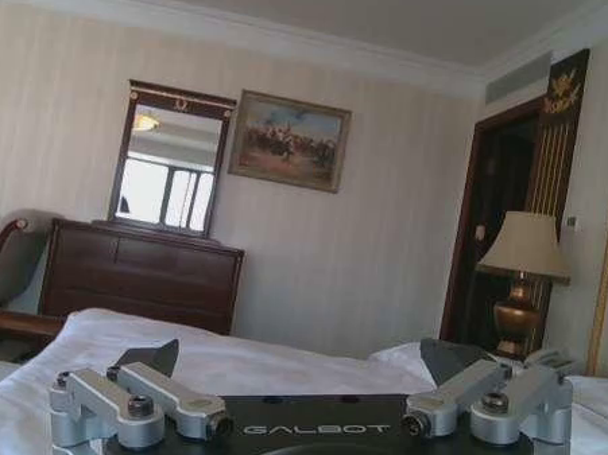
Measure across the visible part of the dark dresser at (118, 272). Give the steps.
Actual size ≈ 112.2 cm
Edge pixels: (47, 265), (236, 286)
Size in the image = sqrt((236 - 47)^2 + (286 - 265)^2) = 190 px
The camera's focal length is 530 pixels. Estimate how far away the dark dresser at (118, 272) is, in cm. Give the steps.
Depth = focal length * actual size / size in the image = 530 * 112.2 / 190 = 313.0 cm
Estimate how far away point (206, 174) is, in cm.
366.3
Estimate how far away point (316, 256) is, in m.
3.783
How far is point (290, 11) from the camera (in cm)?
347.6
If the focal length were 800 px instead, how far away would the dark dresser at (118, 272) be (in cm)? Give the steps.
Depth = focal length * actual size / size in the image = 800 * 112.2 / 190 = 472.4 cm
